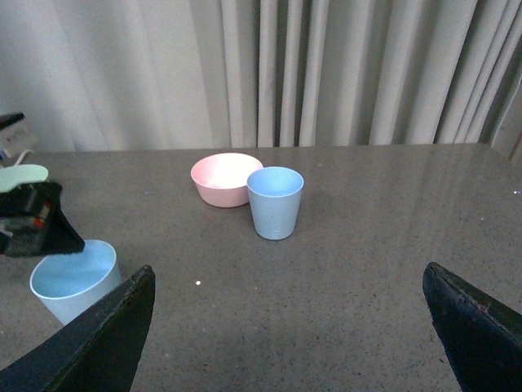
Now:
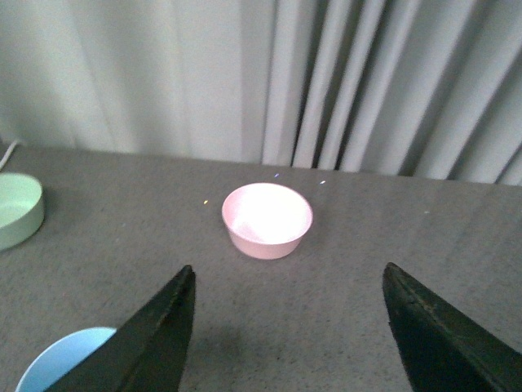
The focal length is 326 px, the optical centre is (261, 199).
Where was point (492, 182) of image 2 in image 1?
[431, 142]
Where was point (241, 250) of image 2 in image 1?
[206, 200]
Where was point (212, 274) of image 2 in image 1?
[185, 220]
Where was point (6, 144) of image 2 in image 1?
[18, 154]
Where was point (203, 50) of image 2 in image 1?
[169, 54]
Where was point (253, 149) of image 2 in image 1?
[222, 135]
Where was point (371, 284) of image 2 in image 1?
[315, 216]
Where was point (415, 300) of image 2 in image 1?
on the gripper
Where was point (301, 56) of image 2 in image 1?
[247, 50]
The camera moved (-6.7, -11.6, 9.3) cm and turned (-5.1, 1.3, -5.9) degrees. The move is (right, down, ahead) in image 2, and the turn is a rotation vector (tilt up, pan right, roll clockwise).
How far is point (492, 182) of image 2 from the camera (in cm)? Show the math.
In image 1: (431, 142)
Lens distortion: small
With the camera's turn undone = (431, 142) rotated by (5.1, -1.3, 5.9) degrees = (431, 130)
Parallax in x = 431 − 492 = -61 px
Pixels from centre = 431 − 261 = 170 px
Depth = (focal length × move right − pixels from centre × move ahead) / parallax = (326 × (-6.7) − 170 × 9.3) / (-61) = (-2184.2 − 1581) / (-61) = -3765.2 / (-61) = 61.7 cm
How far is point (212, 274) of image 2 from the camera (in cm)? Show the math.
In image 1: (185, 220)
Lens distortion: small
With the camera's turn undone = (185, 220) rotated by (5.1, -1.3, 5.9) degrees = (177, 183)
Parallax in y = 183 − 274 = -91 px
Pixels from centre = 183 − 199 = -16 px
Depth = (focal length × move down − pixels from centre × move ahead) / parallax = (326 × (-11.6) − (-16) × 9.3) / (-91) = (-3781.6 − (-148.8)) / (-91) = -3632.8 / (-91) = 39.9 cm
